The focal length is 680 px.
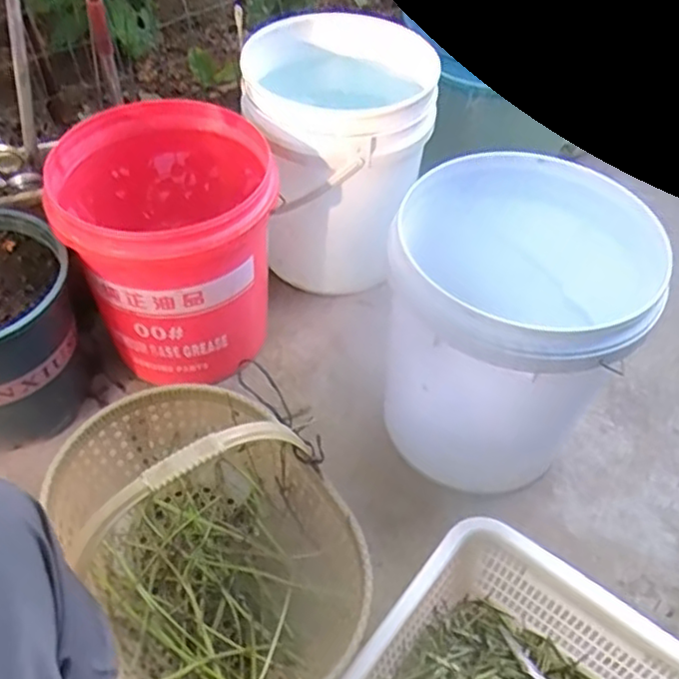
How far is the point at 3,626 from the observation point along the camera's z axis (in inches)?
14.82

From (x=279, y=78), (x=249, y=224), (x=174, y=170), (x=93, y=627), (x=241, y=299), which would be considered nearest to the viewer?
(x=93, y=627)

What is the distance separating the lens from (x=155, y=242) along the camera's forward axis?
81.3 centimetres

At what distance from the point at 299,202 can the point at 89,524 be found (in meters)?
0.578

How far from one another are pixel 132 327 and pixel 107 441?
0.169 m

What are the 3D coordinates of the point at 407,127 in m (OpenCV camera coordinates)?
(0.099, -0.308, 0.986)

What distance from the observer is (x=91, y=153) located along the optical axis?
3.106 feet

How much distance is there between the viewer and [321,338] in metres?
1.157

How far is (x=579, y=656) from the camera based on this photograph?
2.592 feet

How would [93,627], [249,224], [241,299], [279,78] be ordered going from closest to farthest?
[93,627] → [249,224] → [241,299] → [279,78]

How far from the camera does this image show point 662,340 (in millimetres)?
1162

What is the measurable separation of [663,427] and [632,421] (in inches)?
1.86

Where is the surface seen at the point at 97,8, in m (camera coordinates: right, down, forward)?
(-0.331, -0.452, 0.923)

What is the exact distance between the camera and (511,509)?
954 mm

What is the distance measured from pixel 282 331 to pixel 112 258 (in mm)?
366

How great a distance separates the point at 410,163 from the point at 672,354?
54.5cm

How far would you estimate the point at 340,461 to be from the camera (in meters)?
0.988

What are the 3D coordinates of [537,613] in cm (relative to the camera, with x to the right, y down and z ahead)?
(23.9, 33.1, 82.2)

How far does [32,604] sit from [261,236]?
0.596 m

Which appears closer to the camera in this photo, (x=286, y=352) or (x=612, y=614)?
(x=612, y=614)

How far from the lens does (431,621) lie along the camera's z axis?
79.6cm

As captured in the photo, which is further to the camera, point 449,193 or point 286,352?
point 286,352

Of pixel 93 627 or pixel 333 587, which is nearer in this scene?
pixel 93 627
